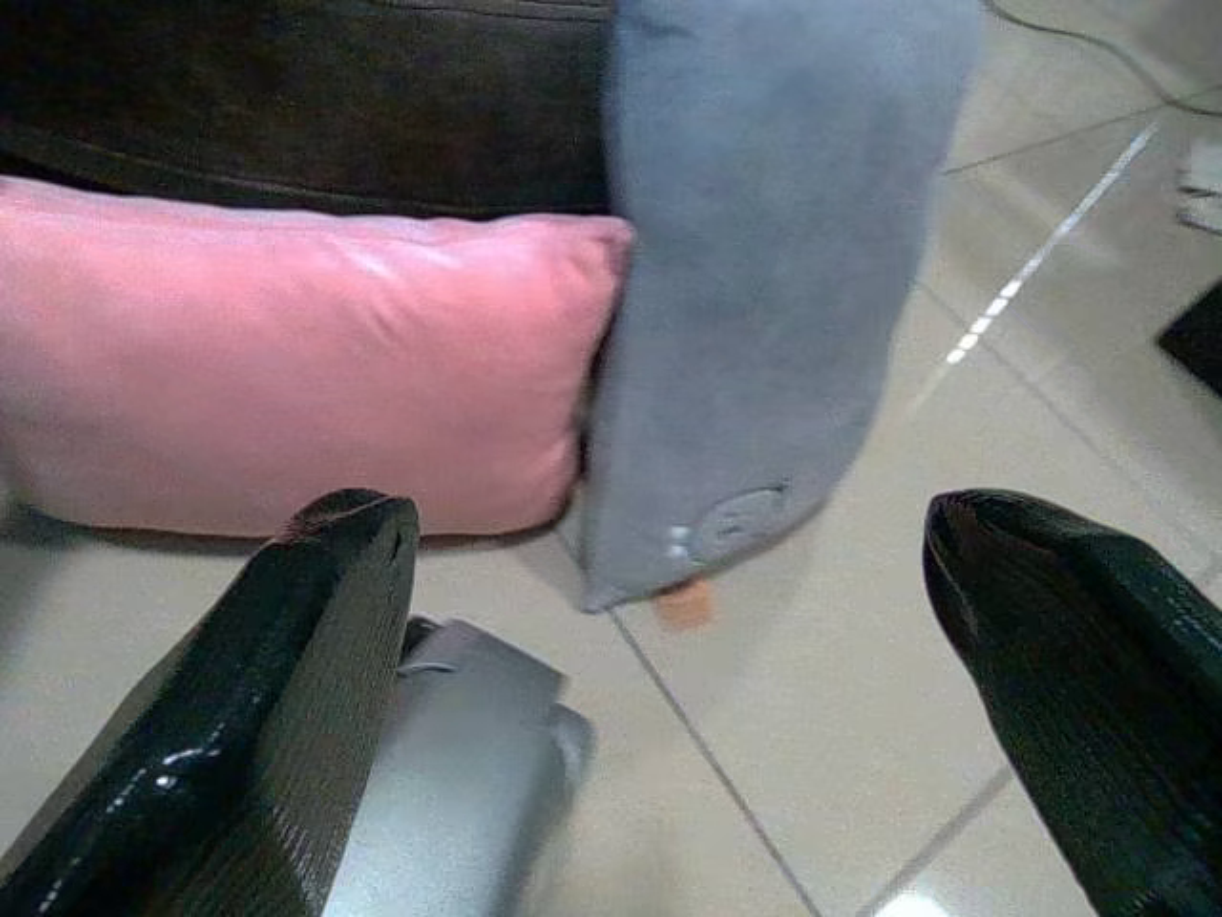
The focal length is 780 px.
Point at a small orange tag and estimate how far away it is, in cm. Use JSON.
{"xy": [684, 606], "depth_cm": 59.6}
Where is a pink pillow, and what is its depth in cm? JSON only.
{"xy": [214, 367], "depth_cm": 41.3}
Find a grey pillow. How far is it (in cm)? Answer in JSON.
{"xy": [778, 128], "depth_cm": 37.4}
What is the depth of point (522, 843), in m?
0.185
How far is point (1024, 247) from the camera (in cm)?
98.1
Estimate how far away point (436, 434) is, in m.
0.466
